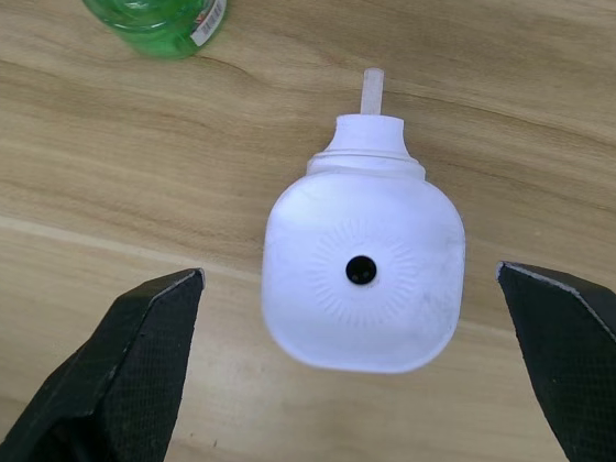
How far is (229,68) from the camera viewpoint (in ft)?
0.54

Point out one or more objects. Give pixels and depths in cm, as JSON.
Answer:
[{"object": "mosquito repellent heater", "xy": [361, 275], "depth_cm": 10.6}]

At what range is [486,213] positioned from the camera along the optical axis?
0.530ft

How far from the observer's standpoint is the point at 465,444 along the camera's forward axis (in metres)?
0.17

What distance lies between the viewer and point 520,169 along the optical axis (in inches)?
6.35

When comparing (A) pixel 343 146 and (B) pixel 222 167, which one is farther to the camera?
(B) pixel 222 167

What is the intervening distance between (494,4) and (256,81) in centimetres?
9.5

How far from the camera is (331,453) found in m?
0.17

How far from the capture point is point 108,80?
6.47 inches

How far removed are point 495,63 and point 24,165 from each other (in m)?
0.19

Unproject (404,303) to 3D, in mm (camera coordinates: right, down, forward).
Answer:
(24, 18, 104)

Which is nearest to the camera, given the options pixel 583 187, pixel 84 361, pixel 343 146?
pixel 84 361

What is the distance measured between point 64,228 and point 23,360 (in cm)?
5.7

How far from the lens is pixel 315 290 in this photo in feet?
0.35

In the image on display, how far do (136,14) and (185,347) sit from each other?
0.11 metres

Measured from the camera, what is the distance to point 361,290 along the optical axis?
105 millimetres

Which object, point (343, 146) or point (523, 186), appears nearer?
point (343, 146)

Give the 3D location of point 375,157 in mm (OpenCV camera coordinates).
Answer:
(18, -19, 113)
